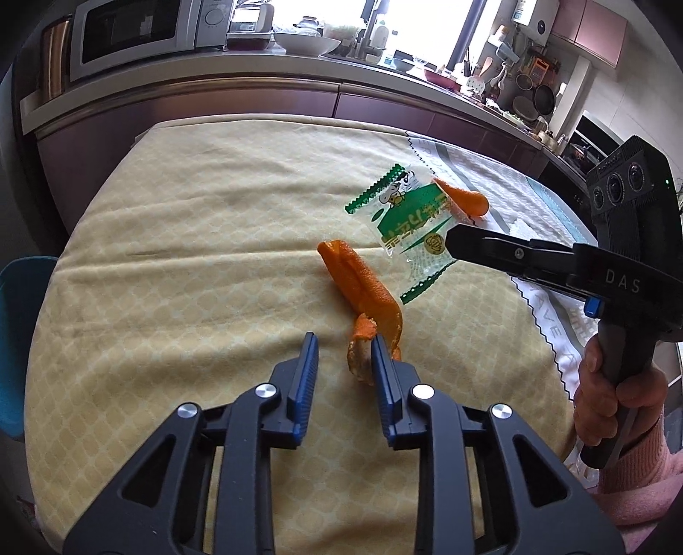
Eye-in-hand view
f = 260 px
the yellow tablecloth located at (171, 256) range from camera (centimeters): 13.4
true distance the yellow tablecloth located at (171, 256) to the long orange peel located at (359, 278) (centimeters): 11.3
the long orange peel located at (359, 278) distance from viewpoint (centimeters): 13.8
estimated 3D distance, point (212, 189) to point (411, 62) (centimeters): 135.2
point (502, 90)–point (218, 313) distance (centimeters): 204.9
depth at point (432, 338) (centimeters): 14.8
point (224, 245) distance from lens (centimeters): 15.1
